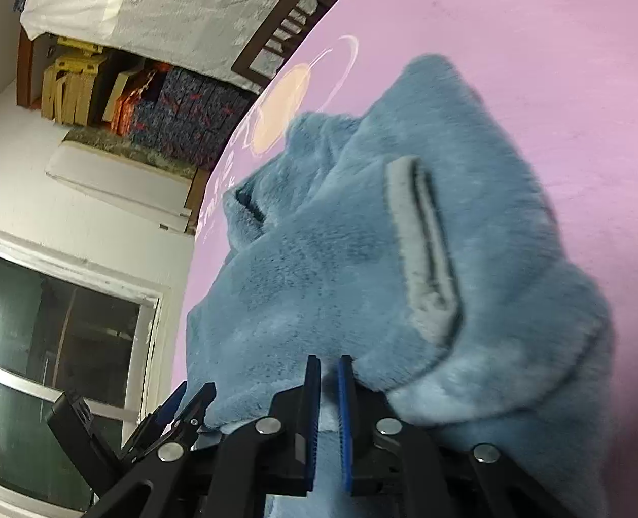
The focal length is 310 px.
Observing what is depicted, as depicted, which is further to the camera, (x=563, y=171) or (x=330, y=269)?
(x=330, y=269)

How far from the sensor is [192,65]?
872 millimetres

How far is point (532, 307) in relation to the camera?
0.068m

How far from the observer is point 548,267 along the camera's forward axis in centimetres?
6.7

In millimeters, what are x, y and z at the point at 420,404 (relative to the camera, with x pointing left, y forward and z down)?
(-31, 85, 44)

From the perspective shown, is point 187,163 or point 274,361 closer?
point 274,361

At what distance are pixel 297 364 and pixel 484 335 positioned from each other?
0.278ft

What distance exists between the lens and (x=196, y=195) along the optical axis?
4.742ft

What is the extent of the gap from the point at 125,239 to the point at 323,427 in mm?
1408

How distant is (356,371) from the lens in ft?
0.351

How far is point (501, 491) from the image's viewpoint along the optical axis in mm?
46

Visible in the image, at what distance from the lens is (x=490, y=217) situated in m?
0.084

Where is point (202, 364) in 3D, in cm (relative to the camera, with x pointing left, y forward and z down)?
(10.2, 24.6, 8.9)

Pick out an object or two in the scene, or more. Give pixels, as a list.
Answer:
- dark window (39, 352)
- white wall (4, 159)

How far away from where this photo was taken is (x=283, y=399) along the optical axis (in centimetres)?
9.4

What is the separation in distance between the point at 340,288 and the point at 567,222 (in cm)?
9.3

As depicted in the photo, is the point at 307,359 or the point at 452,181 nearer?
the point at 452,181
